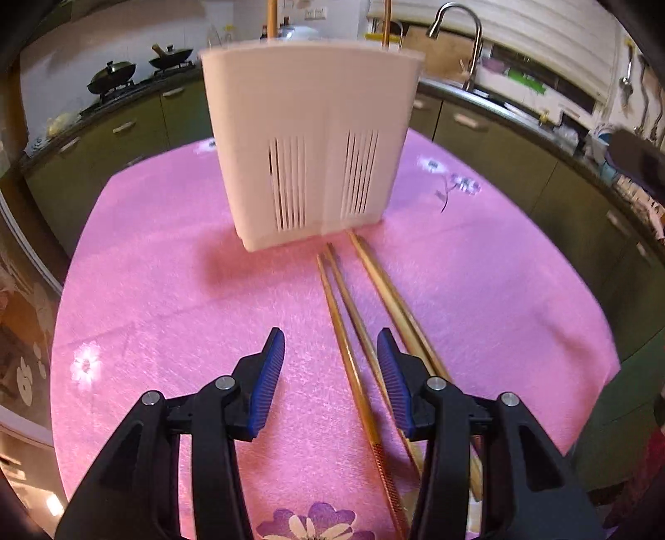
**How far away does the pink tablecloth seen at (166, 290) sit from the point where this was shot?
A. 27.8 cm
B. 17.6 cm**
B

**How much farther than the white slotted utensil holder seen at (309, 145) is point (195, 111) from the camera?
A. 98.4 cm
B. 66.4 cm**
A

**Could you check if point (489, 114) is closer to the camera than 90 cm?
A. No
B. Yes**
B

